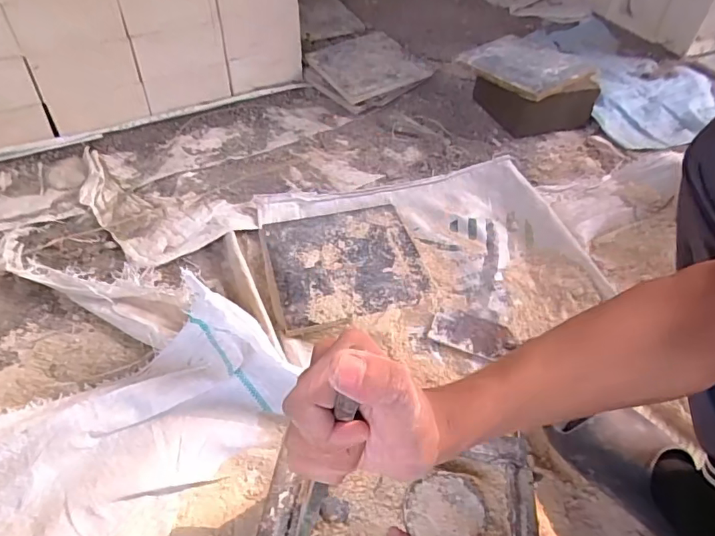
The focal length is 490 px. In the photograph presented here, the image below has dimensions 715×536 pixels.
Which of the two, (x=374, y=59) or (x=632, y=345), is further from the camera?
(x=374, y=59)

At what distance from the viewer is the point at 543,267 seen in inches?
33.06

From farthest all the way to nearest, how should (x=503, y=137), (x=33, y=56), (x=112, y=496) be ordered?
(x=503, y=137) → (x=33, y=56) → (x=112, y=496)

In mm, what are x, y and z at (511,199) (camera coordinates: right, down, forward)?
(298, -134, 969)

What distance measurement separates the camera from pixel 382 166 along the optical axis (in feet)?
3.41

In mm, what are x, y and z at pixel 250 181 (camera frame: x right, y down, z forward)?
(-212, -170, 965)

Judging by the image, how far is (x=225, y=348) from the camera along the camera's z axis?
62.2cm

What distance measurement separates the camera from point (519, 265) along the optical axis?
0.85 meters

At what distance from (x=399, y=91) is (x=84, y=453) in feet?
3.33

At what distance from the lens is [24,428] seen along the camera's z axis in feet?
1.85

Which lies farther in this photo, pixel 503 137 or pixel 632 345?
pixel 503 137

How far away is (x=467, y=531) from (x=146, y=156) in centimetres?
92.8

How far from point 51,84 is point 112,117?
12.4 cm

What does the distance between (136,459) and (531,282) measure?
2.066 feet

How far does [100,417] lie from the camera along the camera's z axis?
57.8cm

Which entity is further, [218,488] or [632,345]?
[218,488]

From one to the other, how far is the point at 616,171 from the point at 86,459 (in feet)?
3.48

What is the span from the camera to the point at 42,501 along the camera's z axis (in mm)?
536

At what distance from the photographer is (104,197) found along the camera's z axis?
0.91 metres

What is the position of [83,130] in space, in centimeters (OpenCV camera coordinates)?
(-57.2, -28.8, 101.3)

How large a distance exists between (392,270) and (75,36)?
730mm

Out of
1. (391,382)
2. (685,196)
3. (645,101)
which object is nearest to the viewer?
(391,382)

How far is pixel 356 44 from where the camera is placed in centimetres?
132.8
